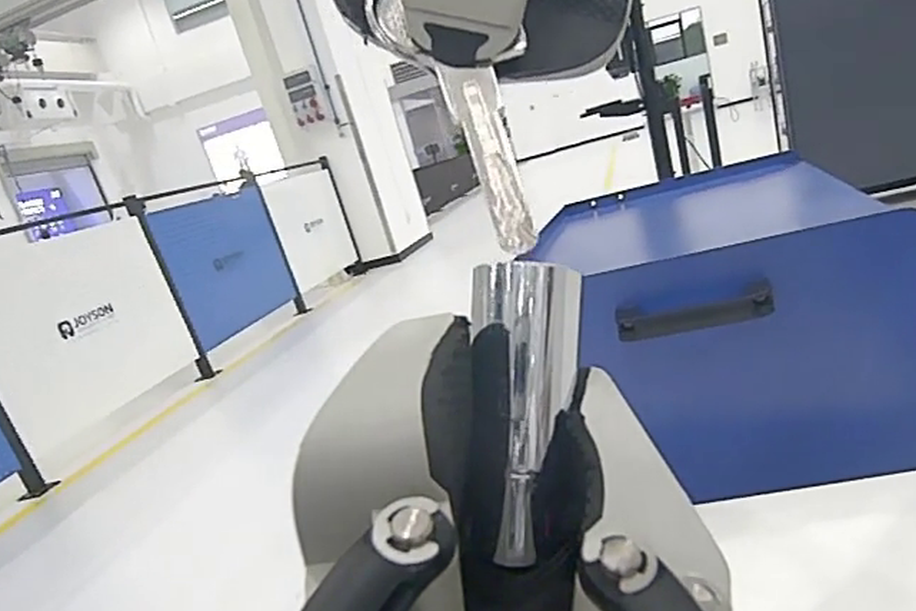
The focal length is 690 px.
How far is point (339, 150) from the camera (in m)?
6.188
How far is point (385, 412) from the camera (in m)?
0.109
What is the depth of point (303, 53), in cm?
558.3
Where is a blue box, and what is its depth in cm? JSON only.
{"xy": [773, 329], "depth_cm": 63.0}
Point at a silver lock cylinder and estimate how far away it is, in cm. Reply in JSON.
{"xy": [525, 361], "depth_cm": 11.7}
